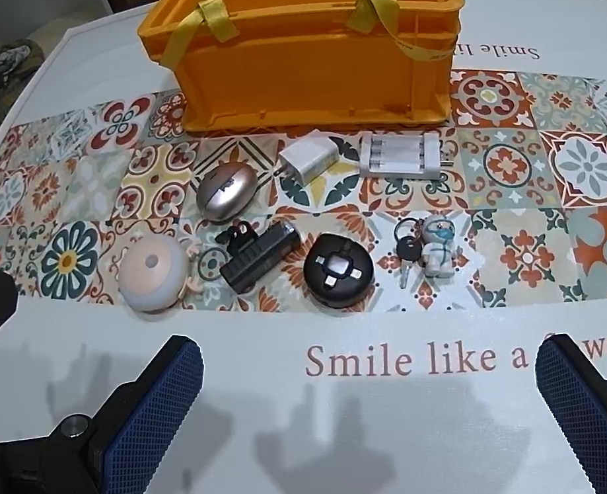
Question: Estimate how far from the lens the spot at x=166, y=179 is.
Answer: 42.0 centimetres.

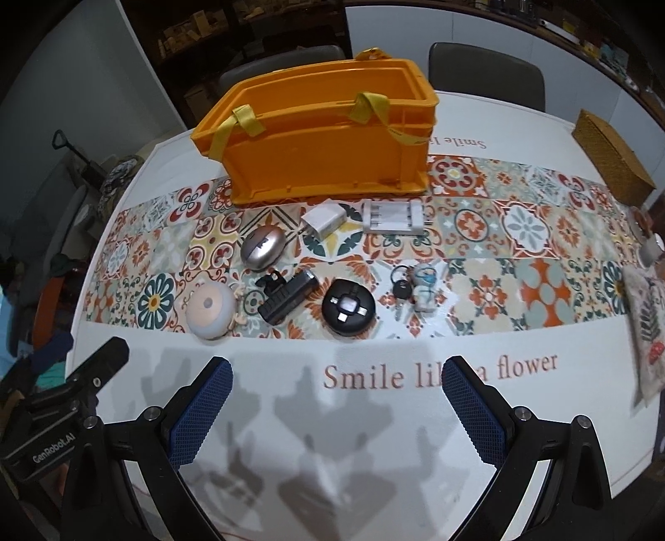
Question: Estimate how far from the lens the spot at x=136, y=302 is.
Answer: 33.1 centimetres.

